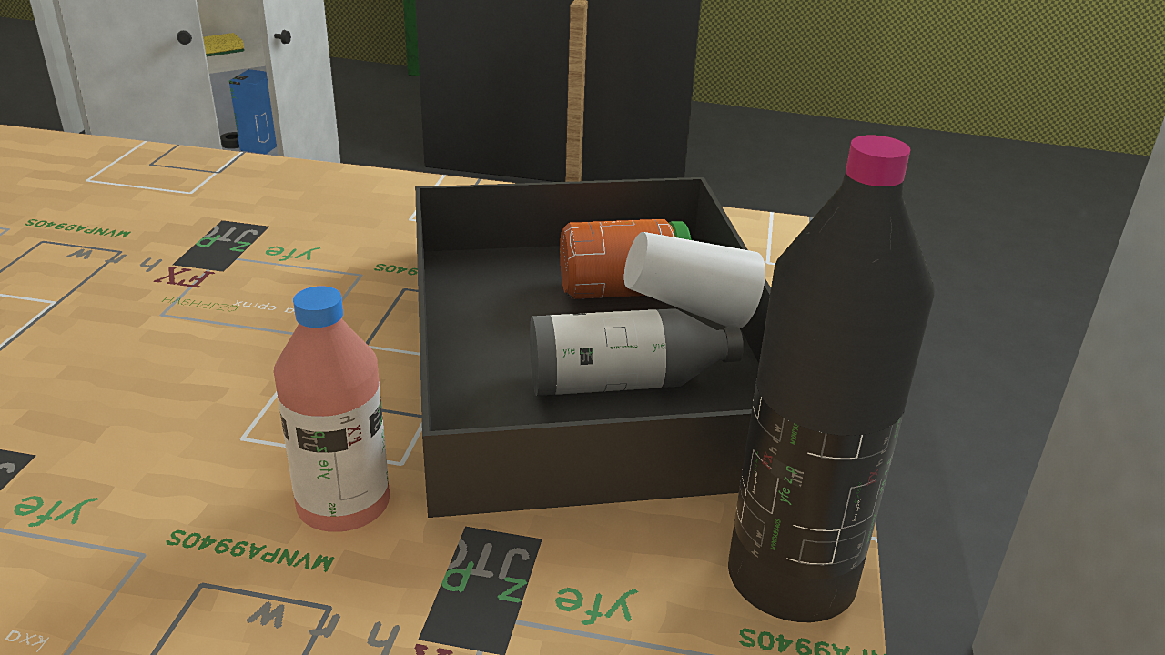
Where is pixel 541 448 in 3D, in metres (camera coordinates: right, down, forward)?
(-0.028, 0.085, 0.700)

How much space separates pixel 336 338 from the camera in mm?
643

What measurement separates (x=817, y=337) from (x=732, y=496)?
9.55 inches

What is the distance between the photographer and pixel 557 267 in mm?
1026

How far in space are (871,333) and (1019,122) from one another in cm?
296.1

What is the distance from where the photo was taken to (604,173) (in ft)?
9.015

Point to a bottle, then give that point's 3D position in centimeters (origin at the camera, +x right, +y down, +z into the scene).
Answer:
(831,392), at (13.7, 3.6, 55.2)

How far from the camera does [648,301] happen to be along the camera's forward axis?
3.203 ft

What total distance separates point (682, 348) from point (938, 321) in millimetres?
1590

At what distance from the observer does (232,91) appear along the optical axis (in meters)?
2.257

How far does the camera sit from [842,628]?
2.122 feet

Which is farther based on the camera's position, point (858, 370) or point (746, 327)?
point (746, 327)

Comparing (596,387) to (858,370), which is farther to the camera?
(596,387)

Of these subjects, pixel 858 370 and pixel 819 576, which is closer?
pixel 858 370

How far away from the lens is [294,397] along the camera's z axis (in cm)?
64.4

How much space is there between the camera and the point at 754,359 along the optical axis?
0.897 meters

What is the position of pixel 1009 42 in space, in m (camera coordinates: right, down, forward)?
(1.294, -0.864, 3.034)

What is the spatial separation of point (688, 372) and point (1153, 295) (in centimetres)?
51.9
